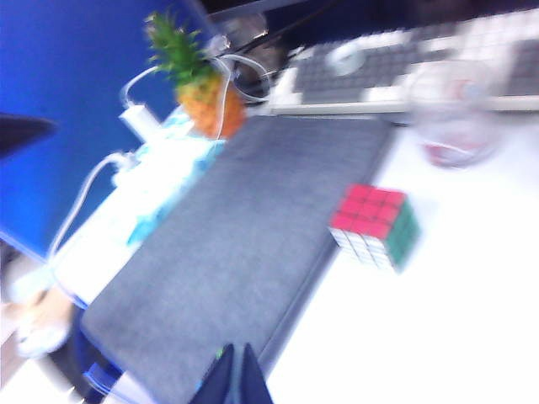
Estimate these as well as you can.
Q1. How much more forward travel do the fingers need to be level with the cube (inches)? Reply in plain English.
A1. Close to 8.7 inches.

Q2. Which way must you shift to be aligned with the cube: left or right? Reply in plain English.
A2. Looks like right.

